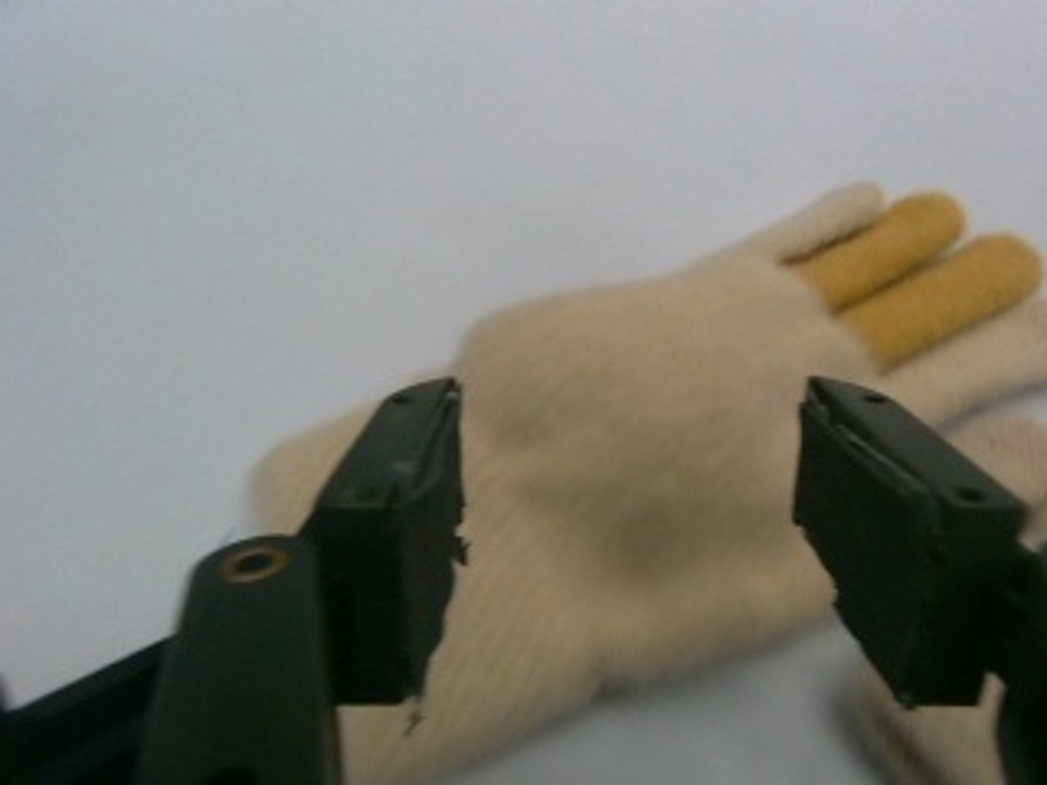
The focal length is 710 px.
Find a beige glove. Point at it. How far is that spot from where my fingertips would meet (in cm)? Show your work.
Where the fingertips would meet: at (627, 433), depth: about 11.2 cm
Beige glove: at (642, 570), depth: about 13.7 cm
Ahead = object depth - fingertip depth = 13.7 - 11.2 = 2.5 cm
Right of the fingertips: about 0.5 cm
Down from the fingertips: about 2.8 cm
Straight-line distance = sqrt(ahead^2 + right^2 + down^2) = sqrt(2.5^2 + 0.5^2 + 2.8^2) = 3.8 cm
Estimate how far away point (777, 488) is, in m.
0.142
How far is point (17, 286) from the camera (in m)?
0.202
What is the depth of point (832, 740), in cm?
13.4
